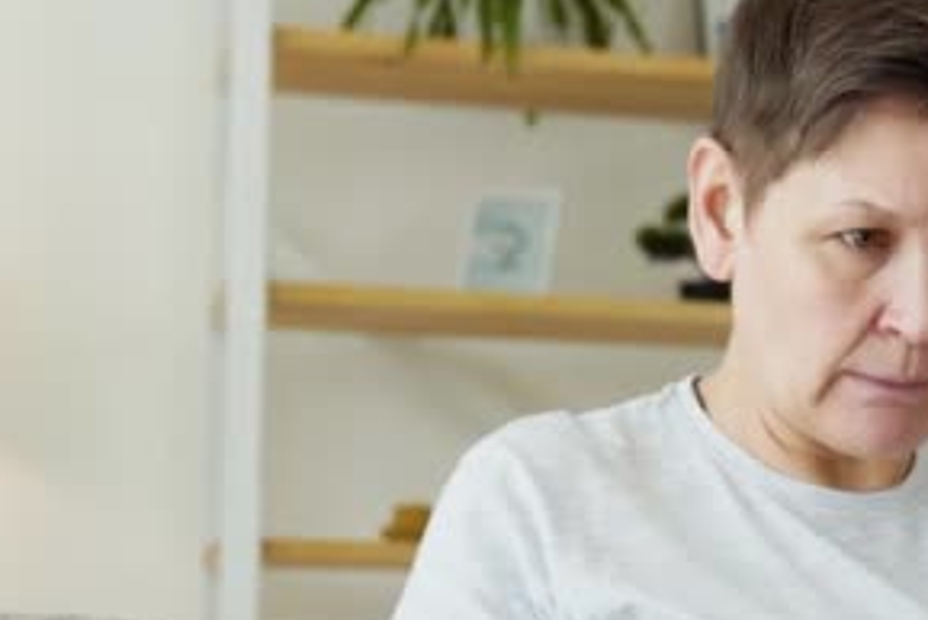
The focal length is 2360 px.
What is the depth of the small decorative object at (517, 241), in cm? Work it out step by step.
Edges: (511, 192), (511, 292)
Actual size ≈ 13.6 cm
Size in pixels = 292 - 192 = 100 px
Distance from the camera = focal length × actual size / size in pixels = 2360 × 13.6 / 100 = 321.0 cm
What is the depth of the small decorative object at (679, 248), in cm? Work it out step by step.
Edges: (673, 195), (723, 302)
Actual size ≈ 15.9 cm
Size in pixels = √((723 - 673)² + (302 - 195)²) = 118 px
Distance from the camera = focal length × actual size / size in pixels = 2360 × 15.9 / 118 = 318.0 cm
